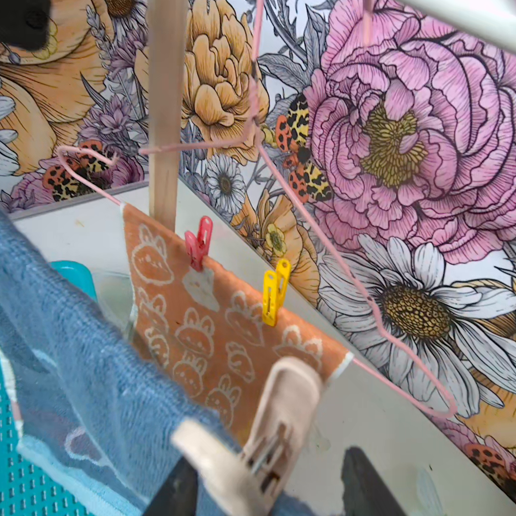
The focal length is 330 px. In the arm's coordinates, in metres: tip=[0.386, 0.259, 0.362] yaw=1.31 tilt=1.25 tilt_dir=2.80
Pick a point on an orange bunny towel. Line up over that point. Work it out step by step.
Orange bunny towel: at (210, 323)
Spot straight below the gripper: (273, 463)
Error right in the picture: about -0.021 m
Error up in the picture: about 0.191 m
Picture right, in the arm's axes = (cos(yaw), sin(yaw)) = (cos(1.31), sin(1.31)) = (0.258, 0.966)
Picture up, in the arm's axes = (-sin(yaw), cos(yaw)) = (-0.966, 0.258)
Move = error right * picture right + error up * picture up = -0.021 * (0.258, 0.966) + 0.191 * (-0.966, 0.258) = (-0.190, 0.029) m
Target = tip + move = (0.386, 0.259) + (-0.190, 0.029) = (0.196, 0.288) m
Distance to move = sqrt((-0.190)^2 + 0.029^2) = 0.192 m
Lined up before moving (within 0.02 m)? 0.192 >= 0.02, so no
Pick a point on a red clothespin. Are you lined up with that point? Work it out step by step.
Red clothespin: at (198, 243)
Spot straight below the gripper: (273, 463)
Error right in the picture: about -0.043 m
Error up in the picture: about 0.189 m
Picture right, in the arm's axes = (cos(yaw), sin(yaw)) = (cos(1.31), sin(1.31)) = (0.258, 0.966)
Picture up, in the arm's axes = (-sin(yaw), cos(yaw)) = (-0.966, 0.258)
Move = error right * picture right + error up * picture up = -0.043 * (0.258, 0.966) + 0.189 * (-0.966, 0.258) = (-0.194, 0.007) m
Target = tip + move = (0.386, 0.259) + (-0.194, 0.007) = (0.192, 0.266) m
Distance to move = sqrt((-0.194)^2 + 0.007^2) = 0.194 m
Lined up (within 0.02 m)? 0.194 >= 0.02, so no
